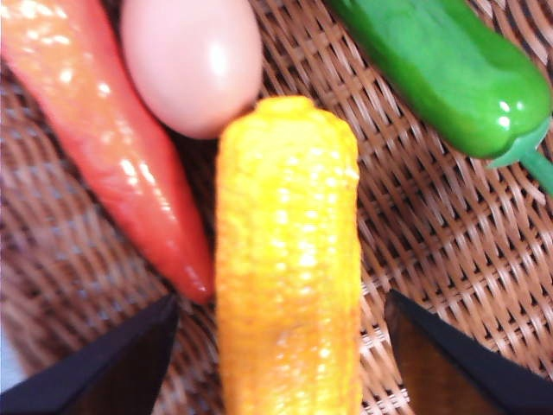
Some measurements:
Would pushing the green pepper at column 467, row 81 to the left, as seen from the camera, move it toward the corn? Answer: yes
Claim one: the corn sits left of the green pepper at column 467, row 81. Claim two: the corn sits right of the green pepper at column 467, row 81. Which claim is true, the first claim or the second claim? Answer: the first claim
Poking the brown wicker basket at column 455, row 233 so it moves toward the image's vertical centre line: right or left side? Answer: right
